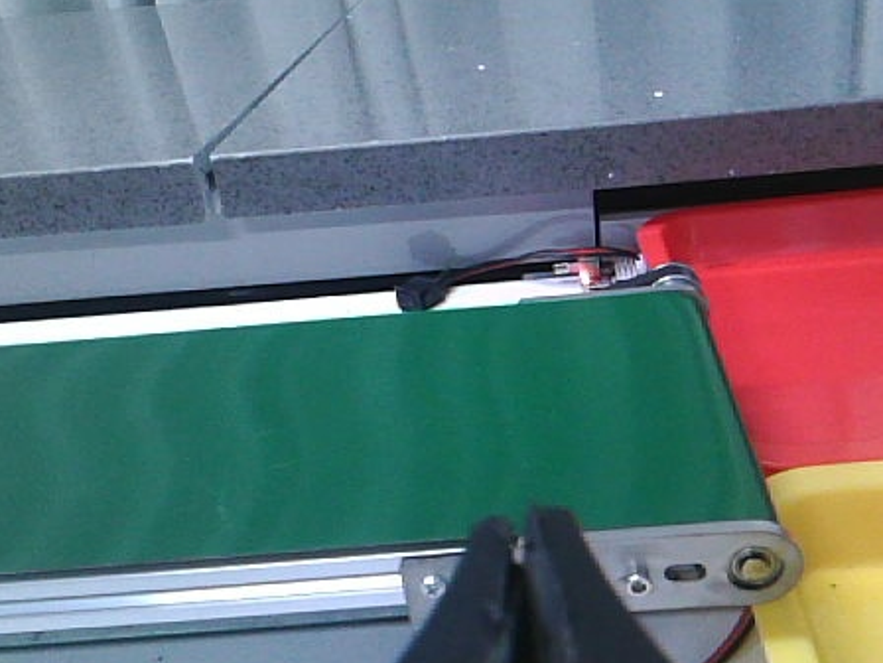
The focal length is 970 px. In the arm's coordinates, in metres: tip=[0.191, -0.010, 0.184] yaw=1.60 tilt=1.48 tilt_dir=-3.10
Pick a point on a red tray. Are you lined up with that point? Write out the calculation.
Red tray: pixel (878, 328)
Where the gripper would land if it went straight down: below the image
Error right in the image ≈ 0.168 m
Error up in the image ≈ 0.363 m
Image right, in the arm's axes = (cos(yaw), sin(yaw)) = (cos(1.60), sin(1.60)) = (-0.029, 1.000)
Image up, in the arm's axes = (-sin(yaw), cos(yaw)) = (-1.000, -0.029)
Move = error right × image right + error up × image up = 0.168 × (-0.029, 1.000) + 0.363 × (-1.000, -0.029) = (-0.368, 0.157) m
New position = tip + move = (0.191, -0.010) + (-0.368, 0.157) = (-0.177, 0.147) m
Distance to move = √((-0.368)² + 0.157²) = 0.400 m
Lined up (within 0.02 m)? 0.400 ≥ 0.02, so no
